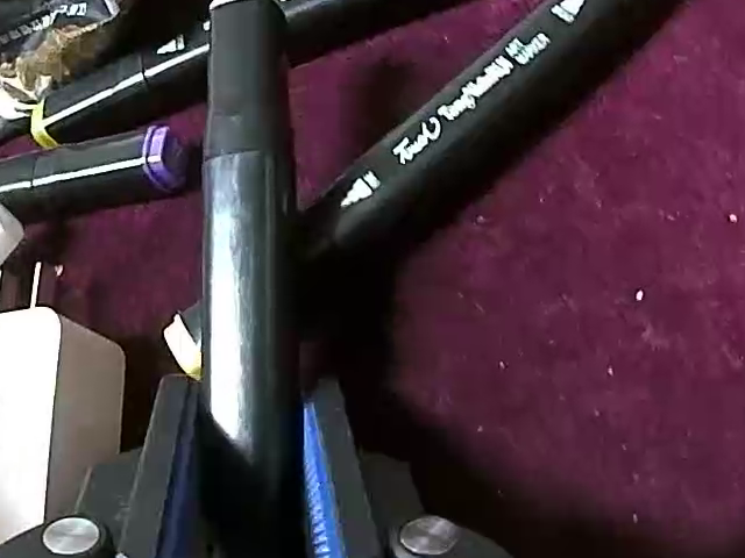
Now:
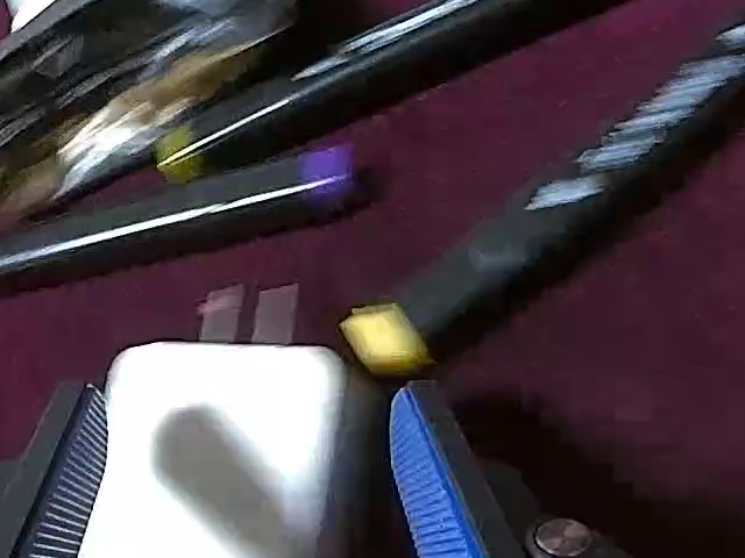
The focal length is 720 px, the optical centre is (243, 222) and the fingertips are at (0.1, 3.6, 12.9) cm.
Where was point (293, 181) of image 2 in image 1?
[131, 156]
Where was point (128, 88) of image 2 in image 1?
[13, 57]
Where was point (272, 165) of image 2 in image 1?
[128, 139]
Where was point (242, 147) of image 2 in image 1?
[98, 118]
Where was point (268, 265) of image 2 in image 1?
[113, 234]
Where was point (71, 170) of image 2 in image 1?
out of view
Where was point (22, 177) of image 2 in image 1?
out of view
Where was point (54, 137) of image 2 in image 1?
out of view
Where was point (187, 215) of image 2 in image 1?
[34, 183]
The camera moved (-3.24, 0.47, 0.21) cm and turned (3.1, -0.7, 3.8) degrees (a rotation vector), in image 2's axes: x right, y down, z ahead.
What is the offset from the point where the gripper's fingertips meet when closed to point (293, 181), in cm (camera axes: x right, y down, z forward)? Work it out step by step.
Same point in image 1: (131, 156)
Lens distortion: small
With the camera's turn undone = (131, 156) rotated by (-3.1, 0.7, -3.8) degrees = (138, 202)
Shift in x = 138 − 293 = -155 px
Pixels from centre = 138 − 243 = -105 px
Depth = (focal length × move right − pixels from centre × move ahead) / shift = (720 × (-3.24) − (-105) × 0.21) / (-155) = (-2332.8 − (-22.05)) / (-155) = -2310.75 / (-155) = 14.9 cm
Right of the camera = (x − centre x) × depth / focal length = (293 − 243) × 14.9 / 720 = 1.0 cm
Down from the camera = (y − centre y) × depth / focal length = (181 − 222) × 14.9 / 720 = -0.8 cm
From the fingertips = (right, down, depth) − fingertips = (1.0, -0.8, 14.9) − (0.1, 3.6, 12.9) = (0.9, -4.4, 2.0) cm
Between the fingers? no
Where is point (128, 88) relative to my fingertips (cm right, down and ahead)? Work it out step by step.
Same point in image 1: (13, 57)
Lens distortion: too large to triangulate
Depth ≈ 17.5 cm
Right of the camera = (x − centre x) × depth / focal length = (128 − 243) × 17.5 / 720 = -2.8 cm
Down from the camera = (y − centre y) × depth / focal length = (88 − 222) × 17.5 / 720 = -3.3 cm
From the fingertips = (right, down, depth) − fingertips = (-2.8, -3.3, 17.5) − (0.1, 3.6, 12.9) = (-2.9, -6.9, 4.6) cm
Between the fingers? no
